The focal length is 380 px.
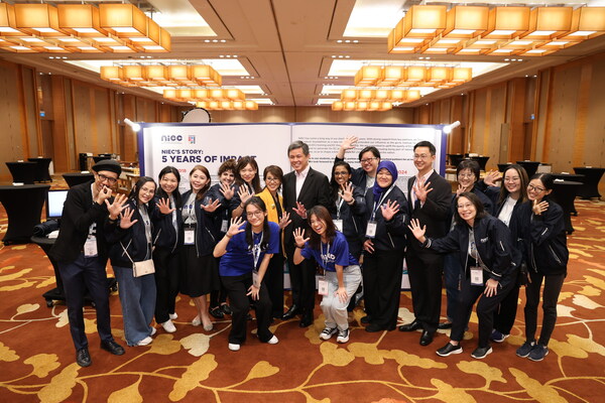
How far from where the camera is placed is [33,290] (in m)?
4.41

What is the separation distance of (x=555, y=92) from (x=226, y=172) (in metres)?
13.7

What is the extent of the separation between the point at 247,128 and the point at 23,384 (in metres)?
2.99

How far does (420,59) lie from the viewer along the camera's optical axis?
472 inches

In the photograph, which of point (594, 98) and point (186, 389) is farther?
point (594, 98)

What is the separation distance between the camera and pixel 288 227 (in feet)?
11.6

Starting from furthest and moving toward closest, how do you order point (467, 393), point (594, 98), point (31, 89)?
point (31, 89), point (594, 98), point (467, 393)

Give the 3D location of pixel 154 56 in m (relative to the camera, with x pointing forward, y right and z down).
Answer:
(11.38, -4.42, -4.33)

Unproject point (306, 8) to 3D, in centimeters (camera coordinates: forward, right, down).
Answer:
(717, 7, -364)

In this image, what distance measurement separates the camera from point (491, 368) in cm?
288

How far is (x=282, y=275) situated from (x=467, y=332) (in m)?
1.77

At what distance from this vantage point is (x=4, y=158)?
1292 centimetres

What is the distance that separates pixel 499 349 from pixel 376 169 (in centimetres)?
184

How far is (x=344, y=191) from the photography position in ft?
11.0

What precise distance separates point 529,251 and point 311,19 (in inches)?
262

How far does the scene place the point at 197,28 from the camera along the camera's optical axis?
31.2ft

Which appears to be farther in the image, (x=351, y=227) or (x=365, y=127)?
(x=365, y=127)

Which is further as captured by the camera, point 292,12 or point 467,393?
point 292,12

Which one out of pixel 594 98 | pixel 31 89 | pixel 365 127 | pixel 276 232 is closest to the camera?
pixel 276 232

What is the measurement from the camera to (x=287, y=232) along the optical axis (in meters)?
3.56

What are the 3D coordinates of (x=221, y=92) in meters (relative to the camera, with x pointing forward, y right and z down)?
(15.22, -3.25, -4.38)

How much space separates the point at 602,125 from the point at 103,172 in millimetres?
13528

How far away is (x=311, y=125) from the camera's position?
4266 millimetres
